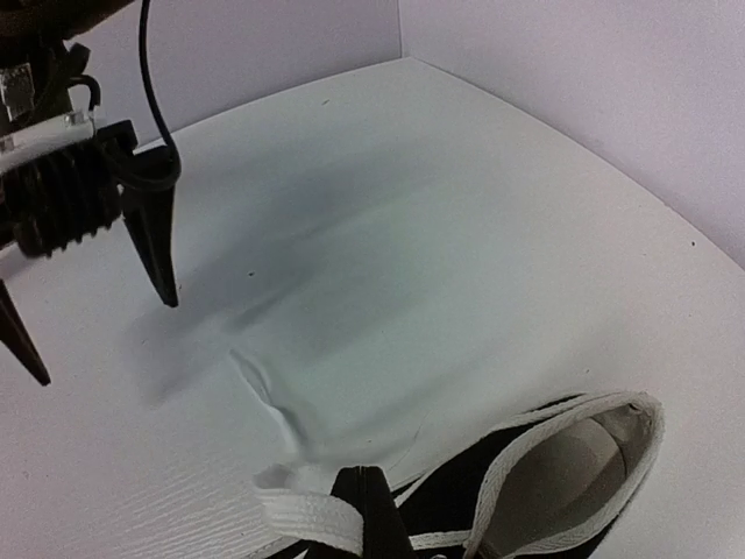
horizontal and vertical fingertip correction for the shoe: Right: 0.095m, down: 0.090m.
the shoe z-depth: 0.178m.
